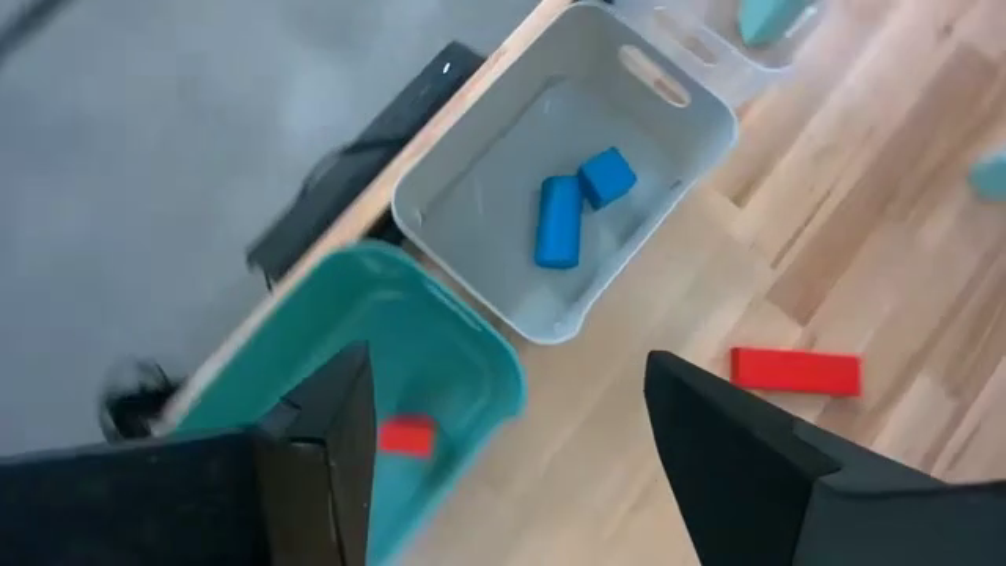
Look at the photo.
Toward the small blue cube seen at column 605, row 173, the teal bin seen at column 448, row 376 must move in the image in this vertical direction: up.
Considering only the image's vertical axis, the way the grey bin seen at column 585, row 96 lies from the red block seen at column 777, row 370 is up.
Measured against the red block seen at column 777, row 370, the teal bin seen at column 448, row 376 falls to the left in the image.
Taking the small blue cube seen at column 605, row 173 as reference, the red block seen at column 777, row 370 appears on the right side in the photo.
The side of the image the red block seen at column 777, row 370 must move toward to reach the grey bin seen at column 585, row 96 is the left.
